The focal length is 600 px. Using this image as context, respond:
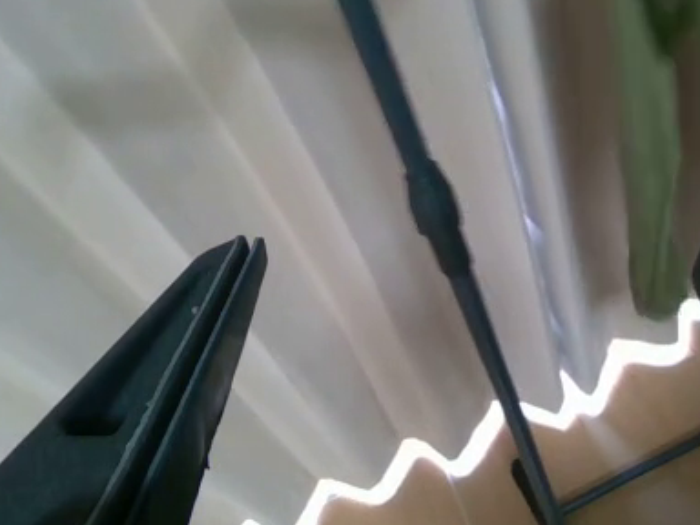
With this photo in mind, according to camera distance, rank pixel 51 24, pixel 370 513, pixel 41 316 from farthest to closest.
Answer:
pixel 370 513 → pixel 41 316 → pixel 51 24

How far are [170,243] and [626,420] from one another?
85.9cm

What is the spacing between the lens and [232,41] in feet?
1.752

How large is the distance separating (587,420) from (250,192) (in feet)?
2.601

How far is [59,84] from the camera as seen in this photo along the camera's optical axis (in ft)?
1.751

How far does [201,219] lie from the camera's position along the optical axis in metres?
0.647

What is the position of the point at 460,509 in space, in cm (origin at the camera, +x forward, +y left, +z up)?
(105.6, -20.3, -45.6)

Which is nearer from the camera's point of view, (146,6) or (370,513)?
(146,6)

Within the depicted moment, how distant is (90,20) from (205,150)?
0.462 ft

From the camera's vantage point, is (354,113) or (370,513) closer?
(354,113)

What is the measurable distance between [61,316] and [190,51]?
33.0cm

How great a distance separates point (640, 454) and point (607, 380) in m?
0.158

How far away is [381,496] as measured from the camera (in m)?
1.127

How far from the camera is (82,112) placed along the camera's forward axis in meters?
0.553

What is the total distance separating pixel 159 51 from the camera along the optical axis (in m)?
0.528

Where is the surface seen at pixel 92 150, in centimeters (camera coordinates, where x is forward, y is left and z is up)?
(57.7, 23.1, 10.2)

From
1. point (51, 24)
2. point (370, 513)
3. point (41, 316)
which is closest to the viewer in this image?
point (51, 24)

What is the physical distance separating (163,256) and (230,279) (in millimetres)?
508

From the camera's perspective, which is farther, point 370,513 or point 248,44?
point 370,513

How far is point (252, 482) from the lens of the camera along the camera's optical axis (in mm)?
976

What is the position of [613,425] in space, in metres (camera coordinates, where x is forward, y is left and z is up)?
(1.040, -0.492, -0.306)

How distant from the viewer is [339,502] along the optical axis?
114.4 centimetres

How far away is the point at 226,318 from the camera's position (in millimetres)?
176
